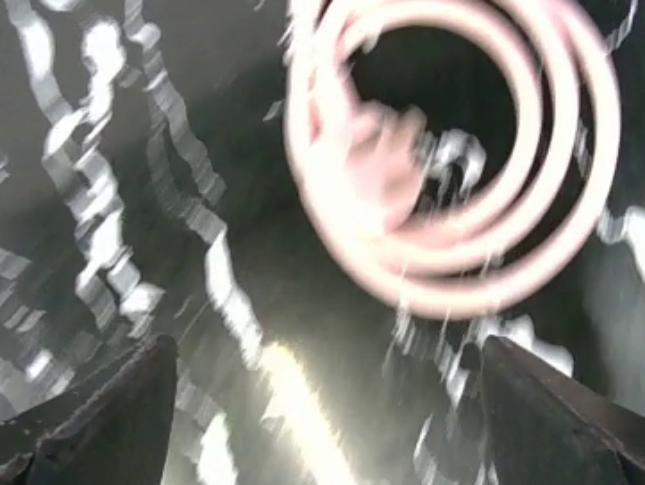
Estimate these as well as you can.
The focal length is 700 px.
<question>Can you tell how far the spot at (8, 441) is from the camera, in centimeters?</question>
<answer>9.0 cm</answer>
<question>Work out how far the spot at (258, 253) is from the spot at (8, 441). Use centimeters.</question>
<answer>17.6 cm</answer>
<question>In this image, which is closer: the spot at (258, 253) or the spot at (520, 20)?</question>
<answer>The spot at (520, 20)</answer>
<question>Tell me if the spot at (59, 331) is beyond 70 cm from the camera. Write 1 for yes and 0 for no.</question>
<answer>0</answer>
